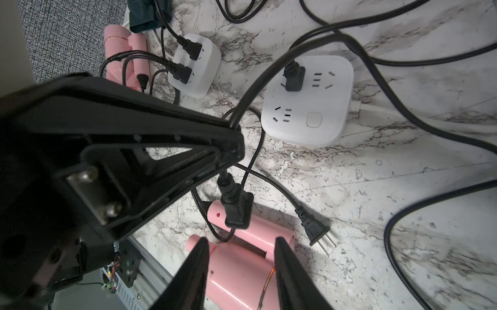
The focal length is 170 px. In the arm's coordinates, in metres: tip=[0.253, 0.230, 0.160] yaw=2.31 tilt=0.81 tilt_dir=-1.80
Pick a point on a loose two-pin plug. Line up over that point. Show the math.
Loose two-pin plug: at (313, 230)
Where the gripper would land: (300, 213)
Gap right in the image ≈ 0.015 m
Gap up in the image ≈ -0.016 m
Image right, in the arm's axes = (cos(yaw), sin(yaw)) = (cos(2.31), sin(2.31)) = (-0.674, 0.739)
Image up, in the arm's axes = (-sin(yaw), cos(yaw)) = (-0.739, -0.674)
Move = gap right × image right + gap up × image up = 0.015 × (-0.674, 0.739) + (-0.016) × (-0.739, -0.674) = (0.002, 0.022) m
Target = tip + move = (0.253, 0.230) + (0.002, 0.022) = (0.255, 0.252) m
Distance to move = √(0.002² + 0.022²) = 0.022 m
Lined up before moving (within 0.02 m)? 0.022 ≥ 0.02, so no
